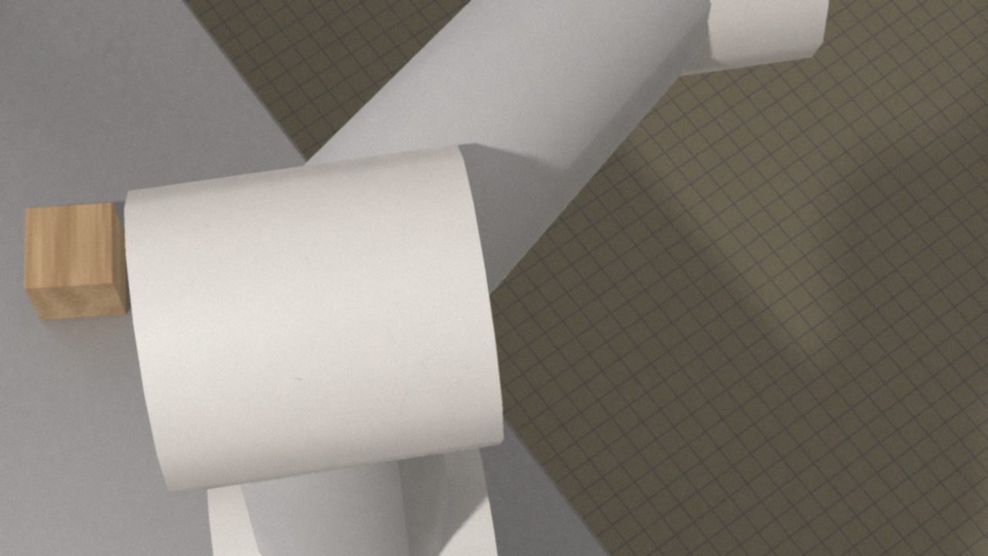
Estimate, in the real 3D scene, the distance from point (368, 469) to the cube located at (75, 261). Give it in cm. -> About 40.6 centimetres.
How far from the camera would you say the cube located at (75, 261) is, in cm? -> About 112.9 centimetres.
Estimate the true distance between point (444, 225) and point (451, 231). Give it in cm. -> About 0.3 centimetres.
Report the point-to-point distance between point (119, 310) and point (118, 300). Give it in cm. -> About 1.4 centimetres.
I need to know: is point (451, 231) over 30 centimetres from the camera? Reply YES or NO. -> YES.
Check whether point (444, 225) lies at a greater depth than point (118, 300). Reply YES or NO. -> NO.
